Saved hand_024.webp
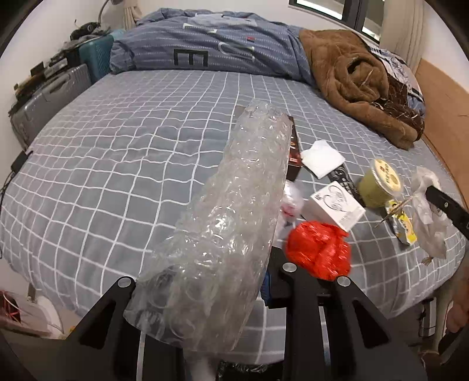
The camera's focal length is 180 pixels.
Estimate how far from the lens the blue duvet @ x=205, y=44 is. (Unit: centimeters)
56.0 cm
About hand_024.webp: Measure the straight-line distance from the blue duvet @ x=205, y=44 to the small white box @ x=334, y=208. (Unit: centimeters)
77.1 cm
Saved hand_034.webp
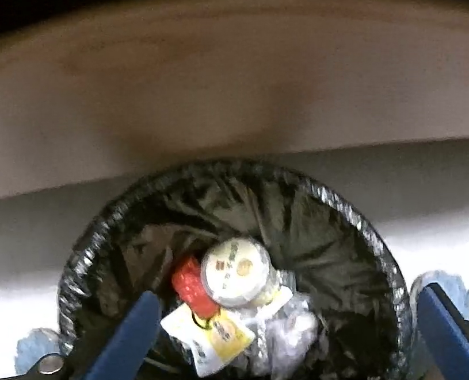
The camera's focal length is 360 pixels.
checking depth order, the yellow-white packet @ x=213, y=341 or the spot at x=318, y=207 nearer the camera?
the spot at x=318, y=207
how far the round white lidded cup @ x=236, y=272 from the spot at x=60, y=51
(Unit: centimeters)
32.5 cm
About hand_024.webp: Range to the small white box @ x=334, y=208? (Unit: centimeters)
21.1 cm
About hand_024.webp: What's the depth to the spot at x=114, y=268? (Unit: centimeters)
16.7 cm
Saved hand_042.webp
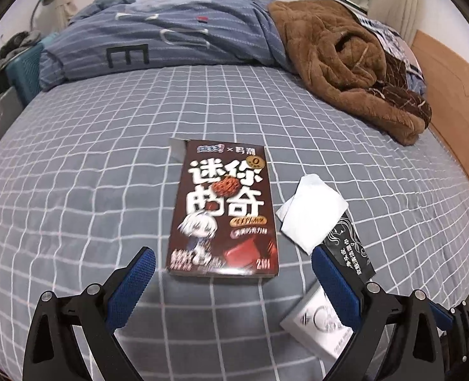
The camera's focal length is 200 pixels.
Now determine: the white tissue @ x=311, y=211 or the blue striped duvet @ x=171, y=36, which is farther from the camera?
the blue striped duvet
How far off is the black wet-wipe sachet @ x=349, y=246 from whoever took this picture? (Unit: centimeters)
20.7 cm
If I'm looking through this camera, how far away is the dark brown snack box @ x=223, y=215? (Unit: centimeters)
16.7 cm
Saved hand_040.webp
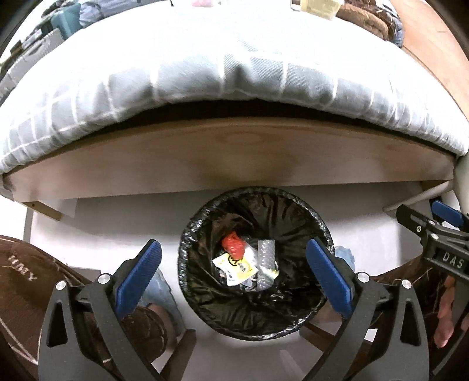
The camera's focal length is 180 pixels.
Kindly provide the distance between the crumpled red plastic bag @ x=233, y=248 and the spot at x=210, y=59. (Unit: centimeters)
42.8 cm
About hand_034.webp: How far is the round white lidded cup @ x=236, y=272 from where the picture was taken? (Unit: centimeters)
41.0 cm
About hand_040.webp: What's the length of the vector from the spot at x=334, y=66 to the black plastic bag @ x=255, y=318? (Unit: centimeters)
40.2 cm
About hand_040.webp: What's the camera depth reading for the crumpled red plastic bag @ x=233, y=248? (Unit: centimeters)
45.6 cm
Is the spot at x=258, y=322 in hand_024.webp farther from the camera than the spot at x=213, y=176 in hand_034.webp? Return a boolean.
false
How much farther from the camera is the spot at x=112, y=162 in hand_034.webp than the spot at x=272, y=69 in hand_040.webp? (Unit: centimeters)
15.0 cm
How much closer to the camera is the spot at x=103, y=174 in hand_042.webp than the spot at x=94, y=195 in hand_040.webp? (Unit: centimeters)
7.4 cm
